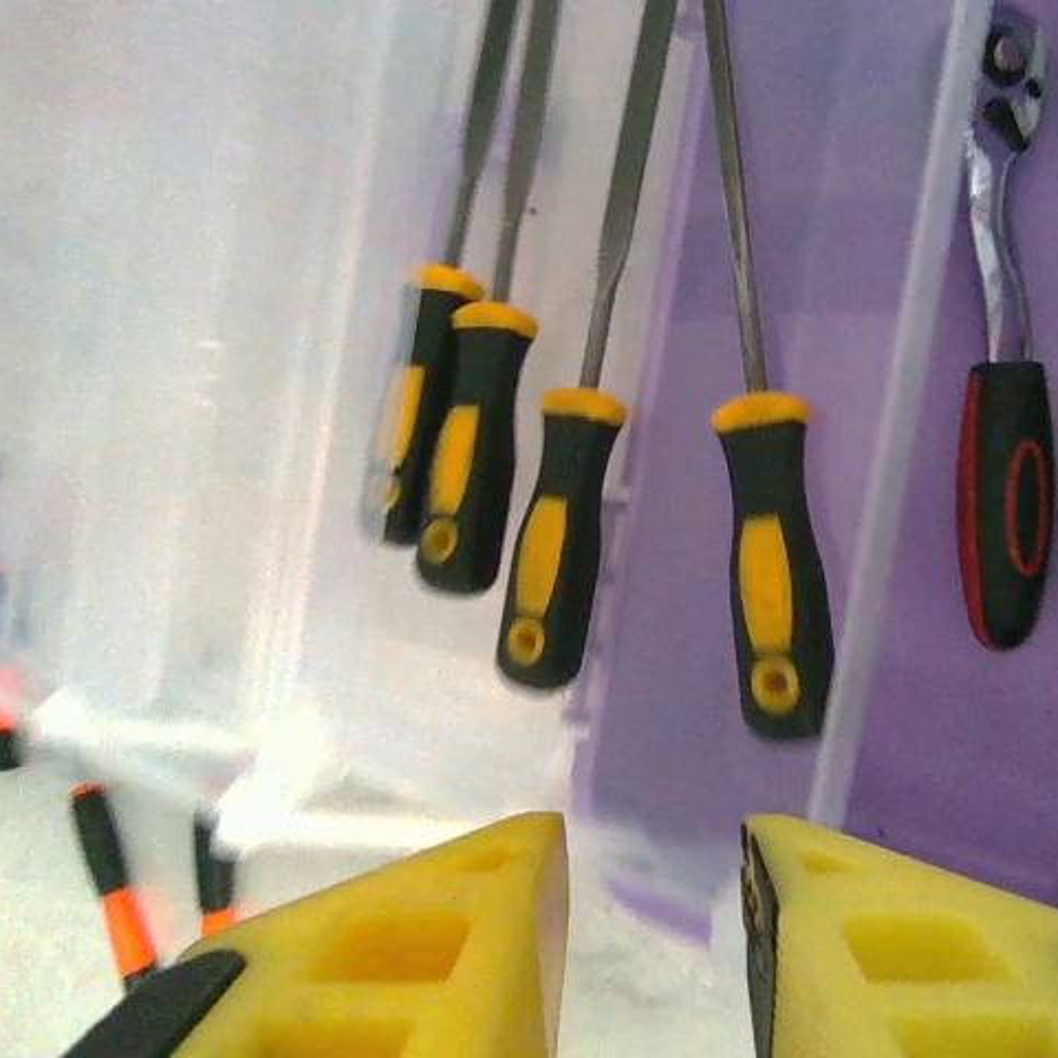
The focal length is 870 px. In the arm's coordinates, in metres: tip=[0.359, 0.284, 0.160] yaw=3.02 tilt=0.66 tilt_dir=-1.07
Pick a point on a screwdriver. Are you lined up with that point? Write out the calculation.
Screwdriver: pixel (549, 596)
Spot straight below the gripper: (886, 698)
Offset right in the image ≈ -0.048 m
Offset up in the image ≈ 0.028 m
Image right, in the arm's axes = (cos(yaw), sin(yaw)) = (cos(3.02), sin(3.02)) = (-0.993, 0.121)
Image up, in the arm's axes = (-sin(yaw), cos(yaw)) = (-0.121, -0.993)
Move = offset right · image right + offset up · image up = -0.048 · (-0.993, 0.121) + 0.028 · (-0.121, -0.993) = (0.044, -0.034) m
Goal = tip + move = (0.359, 0.284) + (0.044, -0.034) = (0.403, 0.250) m
Length of the move = √(0.044² + (-0.034)²) = 0.056 m
Lined up (within 0.02 m)? 0.056 ≥ 0.02, so no
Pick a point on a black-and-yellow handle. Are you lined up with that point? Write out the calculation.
Black-and-yellow handle: pixel (785, 649)
Spot straight below the gripper: (886, 698)
Offset right in the image ≈ 0.000 m
Offset up in the image ≈ 0.019 m
Image right, in the arm's axes = (cos(yaw), sin(yaw)) = (cos(3.02), sin(3.02)) = (-0.993, 0.121)
Image up, in the arm's axes = (-sin(yaw), cos(yaw)) = (-0.121, -0.993)
Move = offset right · image right + offset up · image up = 0.000 · (-0.993, 0.121) + 0.019 · (-0.121, -0.993) = (-0.002, -0.019) m
Goal = tip + move = (0.359, 0.284) + (-0.002, -0.019) = (0.357, 0.265) m
Length of the move = √((-0.002)² + (-0.019)²) = 0.019 m
Lined up (within 0.02 m)? 0.019 < 0.02, so yes
